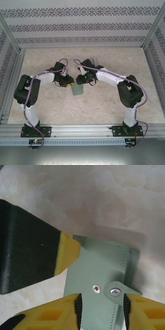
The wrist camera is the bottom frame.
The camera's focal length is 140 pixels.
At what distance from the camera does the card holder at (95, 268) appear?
It's roughly 5.6 inches from the lens.
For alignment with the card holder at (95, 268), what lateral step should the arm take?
Close to 0.3 inches to the left.
